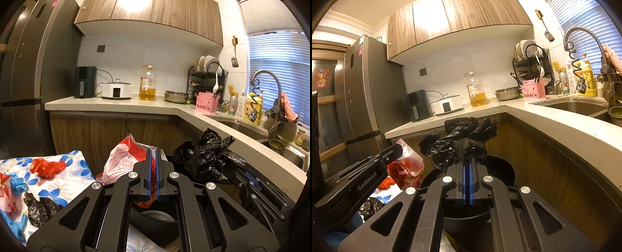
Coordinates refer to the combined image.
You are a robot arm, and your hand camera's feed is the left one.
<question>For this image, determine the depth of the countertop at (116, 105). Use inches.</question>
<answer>~27.9 in.</answer>
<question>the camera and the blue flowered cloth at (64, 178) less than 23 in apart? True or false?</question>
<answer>True.</answer>
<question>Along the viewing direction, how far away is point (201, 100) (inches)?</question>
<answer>~30.7 in.</answer>
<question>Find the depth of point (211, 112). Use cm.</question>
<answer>~73.0 cm.</answer>
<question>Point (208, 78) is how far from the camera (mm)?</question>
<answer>~1112 mm.</answer>
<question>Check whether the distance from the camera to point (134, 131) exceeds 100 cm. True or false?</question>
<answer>False.</answer>
